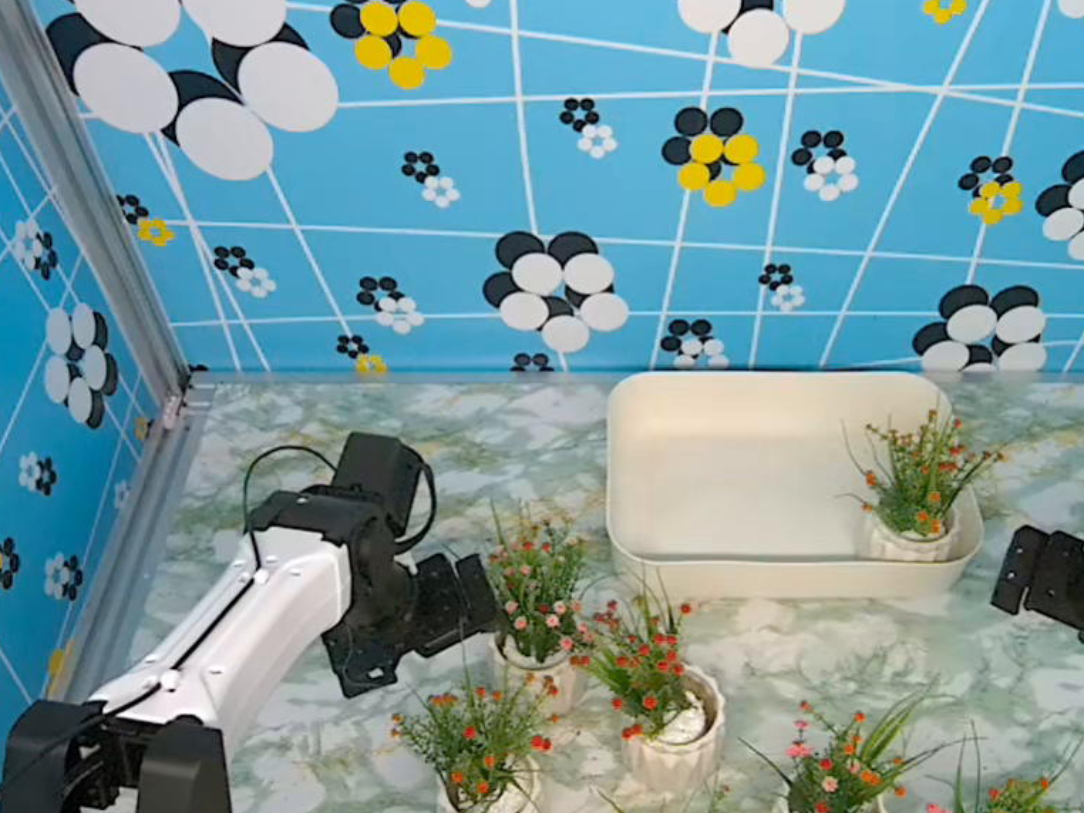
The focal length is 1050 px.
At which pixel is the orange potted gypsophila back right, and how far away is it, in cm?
(919, 473), 99.7 cm
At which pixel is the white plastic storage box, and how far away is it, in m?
(729, 489), 1.118 m
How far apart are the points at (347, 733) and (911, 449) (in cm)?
59.0
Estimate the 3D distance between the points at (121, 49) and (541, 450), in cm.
55.9
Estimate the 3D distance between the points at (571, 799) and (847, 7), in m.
0.742
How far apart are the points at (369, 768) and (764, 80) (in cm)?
72.7
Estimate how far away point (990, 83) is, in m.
0.986
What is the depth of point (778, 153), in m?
1.048
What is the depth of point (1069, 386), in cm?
123.4
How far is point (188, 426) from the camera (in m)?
1.212
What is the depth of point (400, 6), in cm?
93.4
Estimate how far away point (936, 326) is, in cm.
122.4
